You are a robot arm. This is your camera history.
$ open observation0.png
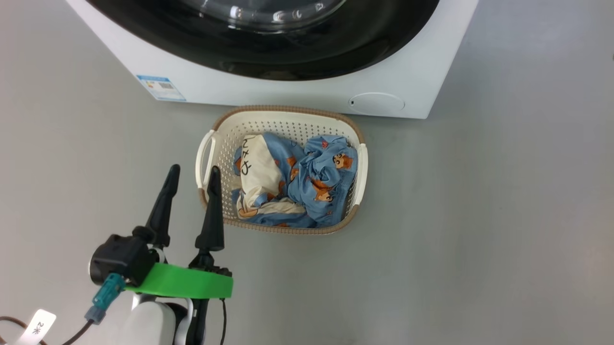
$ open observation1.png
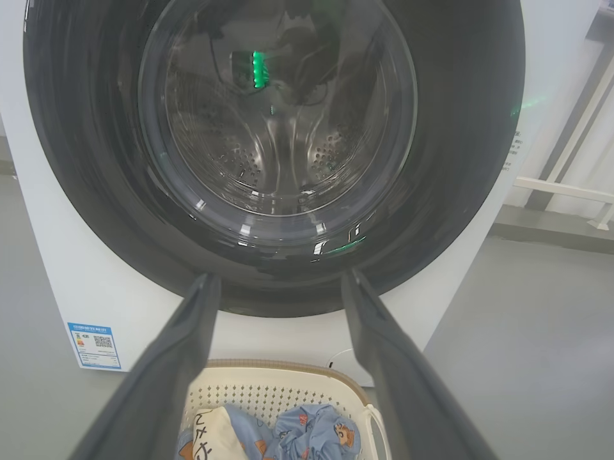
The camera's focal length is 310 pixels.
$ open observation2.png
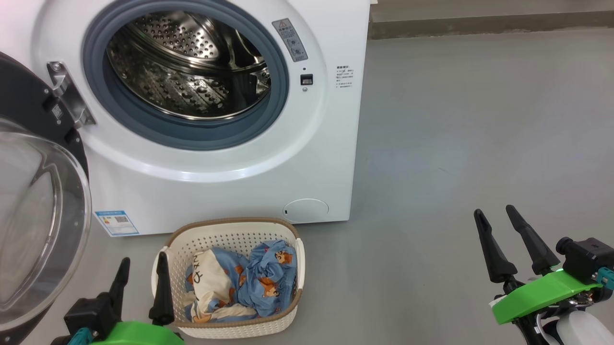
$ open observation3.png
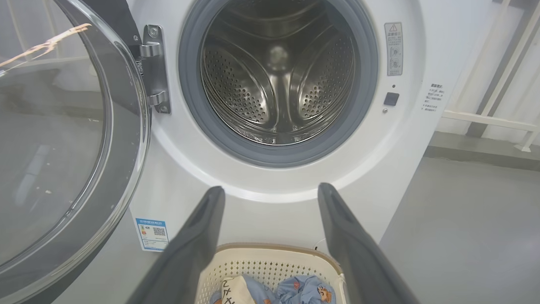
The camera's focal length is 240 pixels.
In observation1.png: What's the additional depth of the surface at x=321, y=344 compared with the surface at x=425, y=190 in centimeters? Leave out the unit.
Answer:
14.2
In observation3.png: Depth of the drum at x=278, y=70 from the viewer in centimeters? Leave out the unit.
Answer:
43.4
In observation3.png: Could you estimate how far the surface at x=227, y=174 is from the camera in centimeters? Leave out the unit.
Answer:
50.5
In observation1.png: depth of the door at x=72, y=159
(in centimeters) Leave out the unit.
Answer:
31.1
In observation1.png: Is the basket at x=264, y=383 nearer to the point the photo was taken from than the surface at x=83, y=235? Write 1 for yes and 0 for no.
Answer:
0
